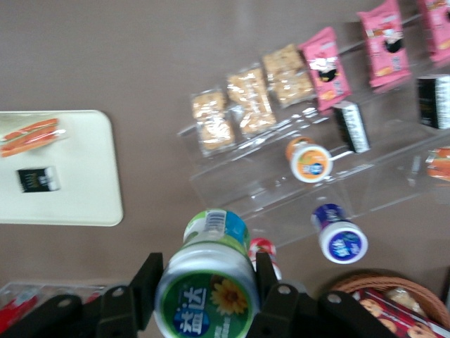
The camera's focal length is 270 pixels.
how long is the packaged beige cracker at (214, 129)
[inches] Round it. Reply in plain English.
The physical length of the packaged beige cracker at (214, 129) comes to roughly 5 in.

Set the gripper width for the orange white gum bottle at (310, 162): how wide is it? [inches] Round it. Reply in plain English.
The breadth of the orange white gum bottle at (310, 162) is about 2 in.

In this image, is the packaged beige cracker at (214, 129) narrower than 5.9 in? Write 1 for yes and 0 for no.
1

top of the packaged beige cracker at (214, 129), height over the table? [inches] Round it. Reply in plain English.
Measured up from the table, the highest point of the packaged beige cracker at (214, 129) is at 2 in.

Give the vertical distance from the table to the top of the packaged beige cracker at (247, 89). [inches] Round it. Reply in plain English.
The top of the packaged beige cracker at (247, 89) is 2 in above the table.

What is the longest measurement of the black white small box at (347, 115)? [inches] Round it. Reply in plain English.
The longest side of the black white small box at (347, 115) is approximately 3 in.

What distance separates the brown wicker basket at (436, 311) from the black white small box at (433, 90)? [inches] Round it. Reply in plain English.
Between the brown wicker basket at (436, 311) and the black white small box at (433, 90), the distance is 19 in.

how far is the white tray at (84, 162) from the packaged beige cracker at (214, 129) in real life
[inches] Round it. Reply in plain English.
Straight-line distance, the packaged beige cracker at (214, 129) to the white tray at (84, 162): 12 in.

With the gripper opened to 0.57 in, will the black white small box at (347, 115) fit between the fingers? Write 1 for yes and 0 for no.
0

